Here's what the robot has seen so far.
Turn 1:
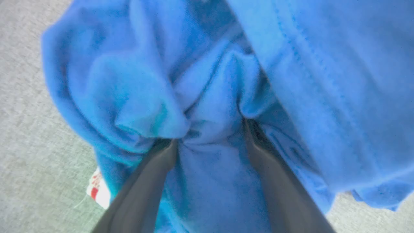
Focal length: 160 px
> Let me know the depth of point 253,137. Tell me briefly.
Estimated at 8.9 cm.
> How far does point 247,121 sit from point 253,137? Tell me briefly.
Looks like 1.1 cm.
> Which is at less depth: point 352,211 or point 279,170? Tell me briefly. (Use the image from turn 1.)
It looks like point 279,170 is nearer.
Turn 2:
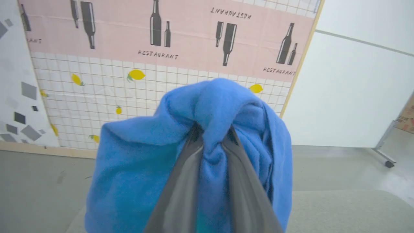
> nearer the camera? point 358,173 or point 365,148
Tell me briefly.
Point 358,173 is in front.
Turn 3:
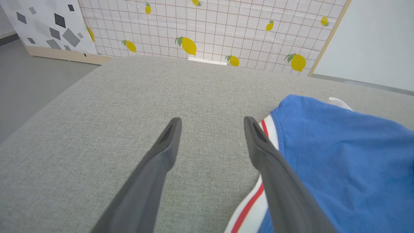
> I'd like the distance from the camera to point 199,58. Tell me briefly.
Point 199,58 sits about 87.4 cm away.
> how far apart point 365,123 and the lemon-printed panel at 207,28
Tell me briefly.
They're about 75.3 cm apart.
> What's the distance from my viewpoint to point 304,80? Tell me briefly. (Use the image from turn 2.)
About 100.3 cm from the camera.
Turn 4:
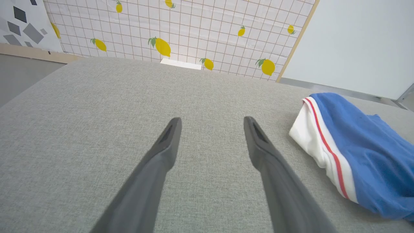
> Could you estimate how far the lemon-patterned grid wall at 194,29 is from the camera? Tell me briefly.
Maybe 76.9 cm.
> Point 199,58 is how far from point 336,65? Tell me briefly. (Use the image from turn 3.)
I get 86.7 cm.
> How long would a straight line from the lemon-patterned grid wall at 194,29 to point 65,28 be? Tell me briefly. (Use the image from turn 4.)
approx 66.8 cm
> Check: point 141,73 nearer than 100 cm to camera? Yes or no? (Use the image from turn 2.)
yes
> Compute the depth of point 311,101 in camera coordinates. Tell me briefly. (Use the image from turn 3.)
It's about 20.7 cm away.
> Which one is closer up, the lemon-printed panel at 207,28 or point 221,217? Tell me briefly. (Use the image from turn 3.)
That would be point 221,217.
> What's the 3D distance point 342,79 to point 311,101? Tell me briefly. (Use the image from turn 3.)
My estimate is 112.8 cm.
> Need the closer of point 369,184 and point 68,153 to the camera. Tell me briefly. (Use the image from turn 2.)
Point 68,153, I think.
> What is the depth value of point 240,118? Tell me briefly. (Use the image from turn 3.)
Close to 22.8 cm.
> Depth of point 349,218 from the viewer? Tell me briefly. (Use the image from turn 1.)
It's 10.7 cm away.
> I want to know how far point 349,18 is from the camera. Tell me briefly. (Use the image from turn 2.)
84.9 cm, roughly.
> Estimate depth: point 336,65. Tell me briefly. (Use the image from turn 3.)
Approximately 97.4 cm.
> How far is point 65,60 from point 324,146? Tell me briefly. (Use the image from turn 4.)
I get 124.7 cm.
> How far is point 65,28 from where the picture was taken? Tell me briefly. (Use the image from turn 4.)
77.5 cm from the camera.
